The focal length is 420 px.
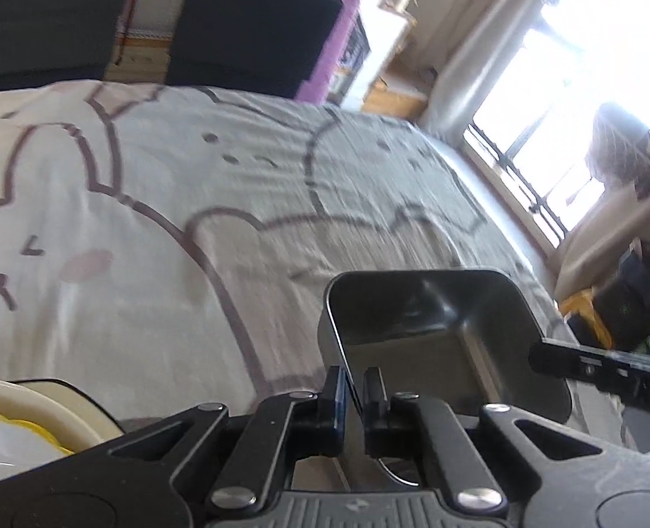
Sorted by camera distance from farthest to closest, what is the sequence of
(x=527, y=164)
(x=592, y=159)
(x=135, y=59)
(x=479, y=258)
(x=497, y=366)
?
(x=527, y=164) > (x=135, y=59) > (x=592, y=159) > (x=479, y=258) > (x=497, y=366)

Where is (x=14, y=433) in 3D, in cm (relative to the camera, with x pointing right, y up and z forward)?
(-15.9, -8.2, 15.3)

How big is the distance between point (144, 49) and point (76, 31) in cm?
123.9

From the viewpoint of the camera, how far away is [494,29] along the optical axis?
2.311 meters

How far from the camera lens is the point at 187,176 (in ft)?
1.371

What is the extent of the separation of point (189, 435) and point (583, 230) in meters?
2.450

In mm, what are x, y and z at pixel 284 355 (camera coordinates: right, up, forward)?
(-33, -73, 328)

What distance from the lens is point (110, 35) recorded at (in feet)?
2.344

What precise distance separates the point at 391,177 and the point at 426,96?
2461mm

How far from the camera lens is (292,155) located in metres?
0.517

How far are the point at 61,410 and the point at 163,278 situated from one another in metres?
0.166

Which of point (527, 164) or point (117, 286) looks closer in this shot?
point (117, 286)

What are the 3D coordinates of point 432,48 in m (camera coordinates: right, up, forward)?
(0.791, 1.667, 2.814)

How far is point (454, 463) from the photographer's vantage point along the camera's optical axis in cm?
6.6

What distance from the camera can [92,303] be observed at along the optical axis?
28.7 centimetres

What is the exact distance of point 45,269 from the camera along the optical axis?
28.3cm

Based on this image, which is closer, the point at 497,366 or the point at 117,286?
the point at 497,366

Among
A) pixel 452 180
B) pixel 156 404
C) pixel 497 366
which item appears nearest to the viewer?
pixel 497 366

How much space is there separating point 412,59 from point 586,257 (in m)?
1.950

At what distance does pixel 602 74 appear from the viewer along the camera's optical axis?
1.902 m

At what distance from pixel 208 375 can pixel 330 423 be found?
219 millimetres

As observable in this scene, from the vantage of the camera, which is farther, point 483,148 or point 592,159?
point 483,148

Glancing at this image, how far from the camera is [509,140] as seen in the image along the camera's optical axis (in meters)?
2.655
